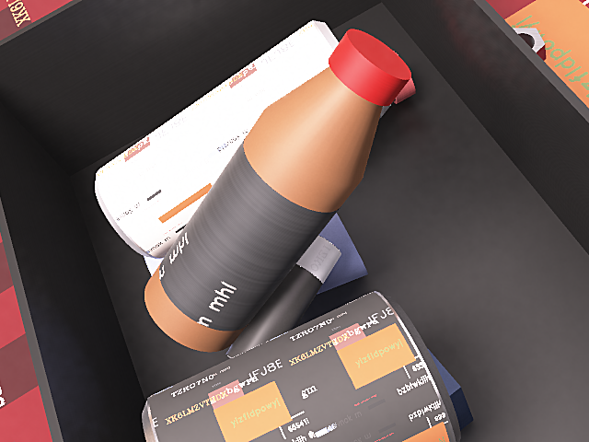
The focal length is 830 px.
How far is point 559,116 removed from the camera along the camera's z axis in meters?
0.369

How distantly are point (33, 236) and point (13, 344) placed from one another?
117 mm

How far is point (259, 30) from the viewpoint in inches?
21.93

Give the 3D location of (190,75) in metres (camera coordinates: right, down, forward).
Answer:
(-0.071, -0.098, 0.562)

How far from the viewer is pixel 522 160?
460mm

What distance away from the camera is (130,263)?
527mm

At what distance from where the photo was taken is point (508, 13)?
0.544 m

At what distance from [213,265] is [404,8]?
26.3 cm

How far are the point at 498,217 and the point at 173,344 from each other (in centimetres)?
20.1

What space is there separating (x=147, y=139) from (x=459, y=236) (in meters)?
0.184

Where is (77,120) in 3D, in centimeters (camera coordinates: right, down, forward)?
(-14.3, -6.7, 55.2)

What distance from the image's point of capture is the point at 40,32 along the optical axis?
494 millimetres

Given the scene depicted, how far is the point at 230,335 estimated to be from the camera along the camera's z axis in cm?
37.1

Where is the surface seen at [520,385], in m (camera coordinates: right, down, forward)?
(0.113, 0.082, 0.410)

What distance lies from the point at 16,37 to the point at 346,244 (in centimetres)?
23.7

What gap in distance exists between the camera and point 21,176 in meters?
0.477

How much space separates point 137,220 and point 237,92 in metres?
0.075

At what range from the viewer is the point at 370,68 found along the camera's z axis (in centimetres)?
30.2
